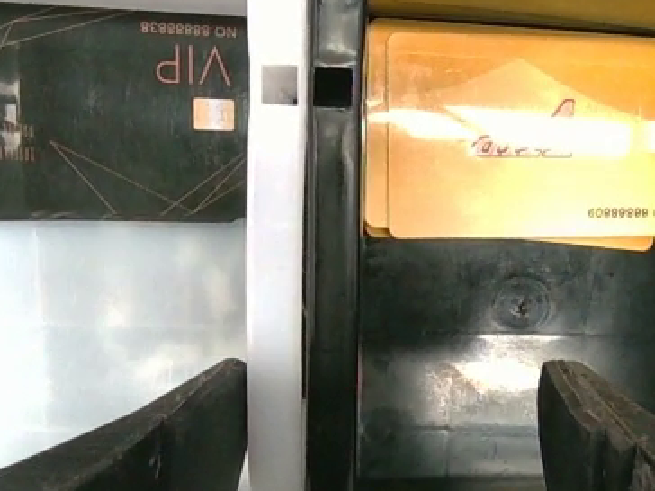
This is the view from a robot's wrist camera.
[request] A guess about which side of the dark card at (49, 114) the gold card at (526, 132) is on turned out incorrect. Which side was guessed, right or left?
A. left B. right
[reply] A
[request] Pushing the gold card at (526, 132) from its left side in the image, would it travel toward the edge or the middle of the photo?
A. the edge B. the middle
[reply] A
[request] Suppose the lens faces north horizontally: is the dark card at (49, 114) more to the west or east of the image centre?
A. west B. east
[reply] A
